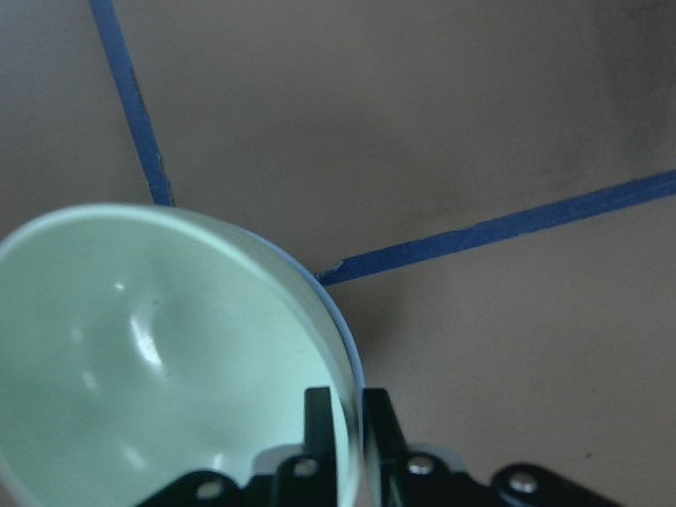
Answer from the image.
| fingers-to-green bowl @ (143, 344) vertical offset, gripper frame | 13 mm up |
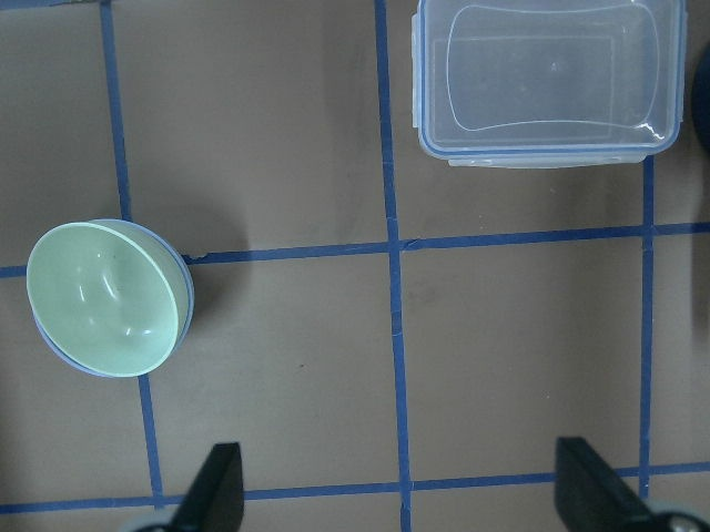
| fingers-to-green bowl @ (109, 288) vertical offset, gripper frame | 2 mm up |
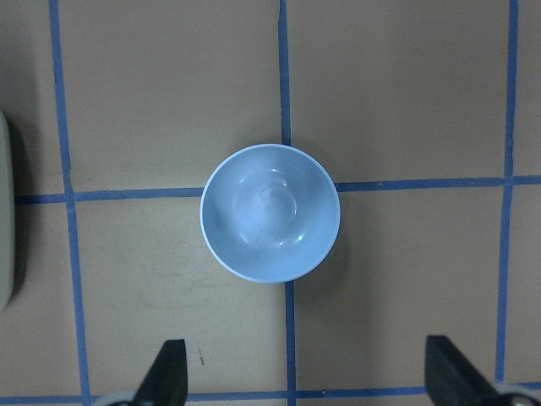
| fingers-to-blue bowl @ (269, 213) vertical offset, gripper frame | 17 mm up |
